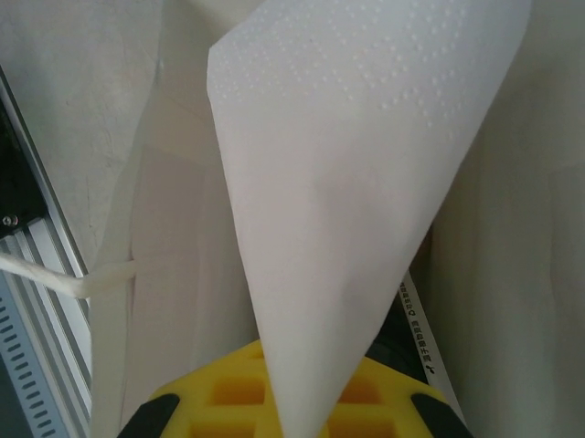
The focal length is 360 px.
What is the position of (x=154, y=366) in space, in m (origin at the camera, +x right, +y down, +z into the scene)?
(-0.041, 0.045, 0.110)

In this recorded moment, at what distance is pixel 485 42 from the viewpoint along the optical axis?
1.95 inches

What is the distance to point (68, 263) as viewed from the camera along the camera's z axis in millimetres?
379

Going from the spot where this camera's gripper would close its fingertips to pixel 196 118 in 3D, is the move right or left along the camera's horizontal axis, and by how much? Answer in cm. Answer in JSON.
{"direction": "left", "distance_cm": 3.1}

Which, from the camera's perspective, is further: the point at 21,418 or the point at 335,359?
the point at 21,418

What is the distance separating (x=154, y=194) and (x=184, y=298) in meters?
0.038

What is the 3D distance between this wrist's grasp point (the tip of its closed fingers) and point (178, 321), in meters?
0.045

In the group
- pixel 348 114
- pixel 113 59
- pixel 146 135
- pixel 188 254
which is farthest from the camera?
pixel 113 59

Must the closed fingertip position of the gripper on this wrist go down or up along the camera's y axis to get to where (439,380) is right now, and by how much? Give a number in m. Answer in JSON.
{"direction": "down", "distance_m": 0.052}

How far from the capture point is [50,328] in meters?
0.383

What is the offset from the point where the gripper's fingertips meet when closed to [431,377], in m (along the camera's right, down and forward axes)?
(0.076, 0.050, 0.101)

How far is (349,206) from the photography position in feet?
0.166

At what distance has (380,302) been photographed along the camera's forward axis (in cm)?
5.3

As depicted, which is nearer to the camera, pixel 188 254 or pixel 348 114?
pixel 348 114

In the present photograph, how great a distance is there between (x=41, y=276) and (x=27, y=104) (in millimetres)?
415

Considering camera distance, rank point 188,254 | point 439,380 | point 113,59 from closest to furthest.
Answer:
point 188,254 → point 439,380 → point 113,59

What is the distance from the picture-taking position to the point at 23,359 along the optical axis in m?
0.388

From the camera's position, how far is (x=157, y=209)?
0.103m

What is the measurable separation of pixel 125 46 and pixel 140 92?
0.171 feet

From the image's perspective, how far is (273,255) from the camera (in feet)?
0.181

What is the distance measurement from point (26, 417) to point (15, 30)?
0.424 meters

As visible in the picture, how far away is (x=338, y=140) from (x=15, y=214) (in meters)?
0.442

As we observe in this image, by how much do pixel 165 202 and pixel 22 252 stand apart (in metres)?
0.383

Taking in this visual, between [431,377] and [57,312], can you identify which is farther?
[57,312]

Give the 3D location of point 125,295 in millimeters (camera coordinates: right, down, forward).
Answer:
(-43, 20, 95)

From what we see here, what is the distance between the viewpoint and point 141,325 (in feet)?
0.337

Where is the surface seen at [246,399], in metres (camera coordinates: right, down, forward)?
(-0.008, 0.036, 0.071)
